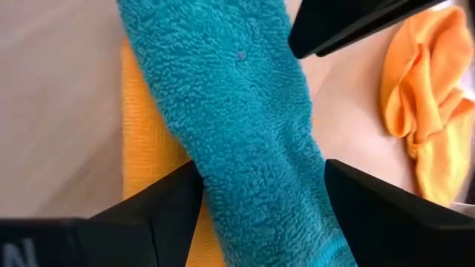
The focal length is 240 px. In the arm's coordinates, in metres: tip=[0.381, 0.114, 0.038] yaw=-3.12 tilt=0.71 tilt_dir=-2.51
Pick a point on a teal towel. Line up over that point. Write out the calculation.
Teal towel: at (221, 69)
Where the gripper would land: (259, 175)
Gap right in the picture ≈ -0.018 m
Gap up in the picture ≈ 0.045 m
Picture right, in the arm's axes = (cos(yaw), sin(yaw)) = (cos(-3.12), sin(-3.12)) = (-1.000, -0.022)
Picture up, in the arm's axes = (-sin(yaw), cos(yaw)) = (0.022, -1.000)
Move = gap right · picture right + gap up · picture up = -0.018 · (-1.000, -0.022) + 0.045 · (0.022, -1.000) = (0.019, -0.045) m
Target = tip + move = (0.381, 0.114) + (0.019, -0.045) = (0.400, 0.069) m
Distance to move = √(0.019² + (-0.045)²) = 0.049 m
Lined up before the move (within 0.02 m)? 0.049 ≥ 0.02, so no
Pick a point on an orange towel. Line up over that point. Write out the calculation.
Orange towel: at (426, 108)
Where the gripper would land: (259, 175)
Gap right in the picture ≈ 0.262 m
Gap up in the picture ≈ 0.051 m
Picture right, in the arm's axes = (cos(yaw), sin(yaw)) = (cos(-3.12), sin(-3.12)) = (-1.000, -0.022)
Picture up, in the arm's axes = (-sin(yaw), cos(yaw)) = (0.022, -1.000)
Move = gap right · picture right + gap up · picture up = 0.262 · (-1.000, -0.022) + 0.051 · (0.022, -1.000) = (-0.261, -0.057) m
Target = tip + move = (0.381, 0.114) + (-0.261, -0.057) = (0.120, 0.057) m
Distance to move = √((-0.261)² + (-0.057)²) = 0.267 m
Lined up before the move (within 0.02 m)? 0.267 ≥ 0.02, so no
